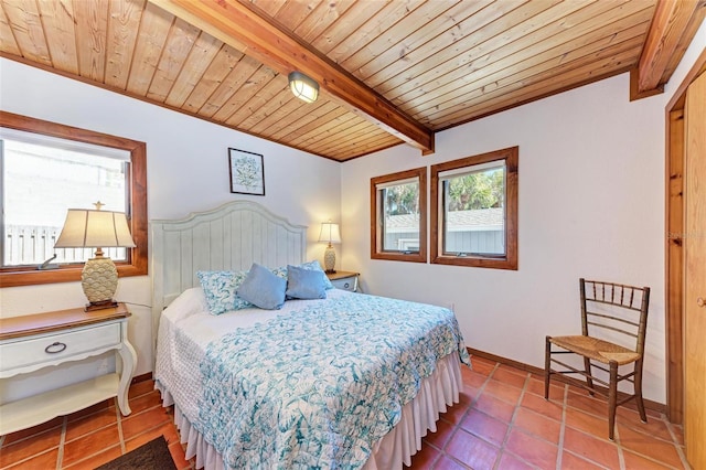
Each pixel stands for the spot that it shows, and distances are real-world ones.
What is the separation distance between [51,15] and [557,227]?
3647 mm

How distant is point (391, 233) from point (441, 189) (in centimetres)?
91

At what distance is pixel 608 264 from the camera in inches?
81.0

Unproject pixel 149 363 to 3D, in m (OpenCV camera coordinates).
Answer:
(-1.74, 1.10, 2.28)

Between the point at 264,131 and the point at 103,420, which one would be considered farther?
the point at 264,131

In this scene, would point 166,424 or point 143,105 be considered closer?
point 166,424

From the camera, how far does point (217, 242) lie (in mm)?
2607

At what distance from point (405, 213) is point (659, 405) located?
103 inches

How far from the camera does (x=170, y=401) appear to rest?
1922 mm

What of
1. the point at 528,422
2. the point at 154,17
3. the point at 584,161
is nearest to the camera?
the point at 154,17

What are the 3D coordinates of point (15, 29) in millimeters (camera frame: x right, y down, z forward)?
(-1933, -1180, 1528)

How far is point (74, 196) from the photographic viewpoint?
6.64 ft

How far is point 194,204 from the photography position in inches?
101

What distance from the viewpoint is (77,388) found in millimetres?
1854

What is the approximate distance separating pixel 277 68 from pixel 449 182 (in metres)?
2.17

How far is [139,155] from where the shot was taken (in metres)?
2.23

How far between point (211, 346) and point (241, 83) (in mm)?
1897

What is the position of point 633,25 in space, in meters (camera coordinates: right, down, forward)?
(1.60, -1.19, 1.52)

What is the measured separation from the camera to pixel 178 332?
1.85 m

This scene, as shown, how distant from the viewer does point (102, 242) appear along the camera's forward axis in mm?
1772

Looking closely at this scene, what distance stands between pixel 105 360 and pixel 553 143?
404cm

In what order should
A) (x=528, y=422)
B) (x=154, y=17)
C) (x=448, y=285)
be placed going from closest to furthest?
(x=154, y=17) < (x=528, y=422) < (x=448, y=285)

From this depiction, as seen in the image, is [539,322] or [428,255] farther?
[428,255]
